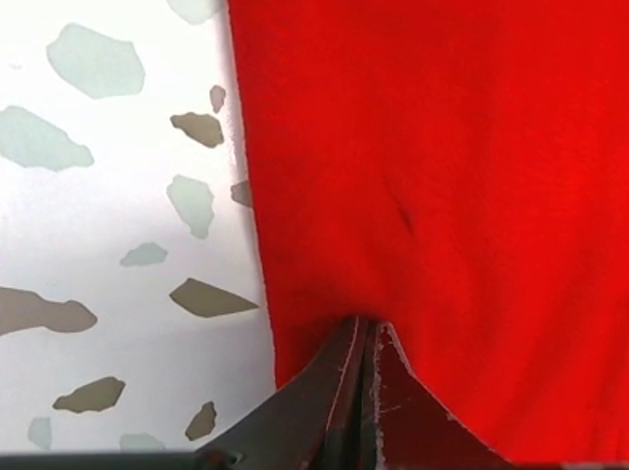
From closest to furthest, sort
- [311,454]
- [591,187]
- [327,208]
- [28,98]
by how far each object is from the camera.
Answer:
1. [311,454]
2. [28,98]
3. [327,208]
4. [591,187]

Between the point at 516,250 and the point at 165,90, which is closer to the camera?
the point at 165,90

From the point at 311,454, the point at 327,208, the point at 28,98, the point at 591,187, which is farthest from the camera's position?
the point at 591,187

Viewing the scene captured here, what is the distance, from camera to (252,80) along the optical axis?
122mm

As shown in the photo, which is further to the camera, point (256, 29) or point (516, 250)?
point (516, 250)

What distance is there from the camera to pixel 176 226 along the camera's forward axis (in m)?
0.13

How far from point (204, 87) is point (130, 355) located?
58 mm

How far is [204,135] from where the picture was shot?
12.5cm

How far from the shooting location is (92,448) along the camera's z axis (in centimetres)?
14.1

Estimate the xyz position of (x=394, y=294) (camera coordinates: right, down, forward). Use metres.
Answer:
(0.019, 0.014, 0.148)

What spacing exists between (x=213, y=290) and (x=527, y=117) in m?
0.08

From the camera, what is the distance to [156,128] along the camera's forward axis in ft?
0.40

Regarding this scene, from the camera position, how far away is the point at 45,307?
12.7 centimetres

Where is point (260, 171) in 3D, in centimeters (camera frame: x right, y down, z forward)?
(-1.1, -1.3, 12.9)

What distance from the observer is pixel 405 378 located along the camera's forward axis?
10.3cm

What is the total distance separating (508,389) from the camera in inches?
6.68

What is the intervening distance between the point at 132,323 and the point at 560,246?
0.350ft

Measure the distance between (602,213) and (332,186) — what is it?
8.0 centimetres

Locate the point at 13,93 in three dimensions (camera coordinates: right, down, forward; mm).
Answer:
(-51, -24, 113)

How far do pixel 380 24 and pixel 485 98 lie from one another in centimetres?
3.1

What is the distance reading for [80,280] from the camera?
12.8 centimetres

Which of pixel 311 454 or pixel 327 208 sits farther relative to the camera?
pixel 327 208

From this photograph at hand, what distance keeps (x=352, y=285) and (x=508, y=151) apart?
0.05 metres
